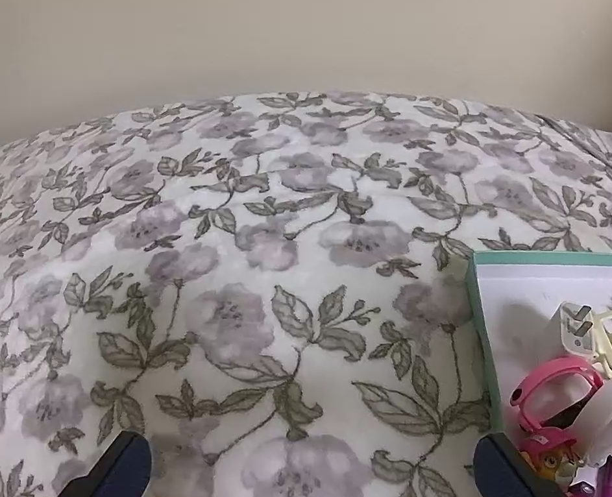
- Is the camera closer to point (250, 218) than to point (547, 78)? True or false?
- true
- Measured from the camera, is the bedspread @ (213, 266) farther than the tray @ (487, 331)? True or false?
- true
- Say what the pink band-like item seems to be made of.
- Shiny plastic, it seems
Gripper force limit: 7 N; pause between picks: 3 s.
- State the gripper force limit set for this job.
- The gripper force limit is 7 N.
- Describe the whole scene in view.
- A bed covered in white fabric with mauve flowers and grey-green leaves fills most of the view, with a plain beige wall behind it. At the lower right is a white box or tray with a green rim, holding a white power plug, a pink band-like item and other small colourful things. Two dark gripper tips show along the bottom edge.
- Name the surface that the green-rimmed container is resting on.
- It is resting on a soft, flower-patterned bed cover.
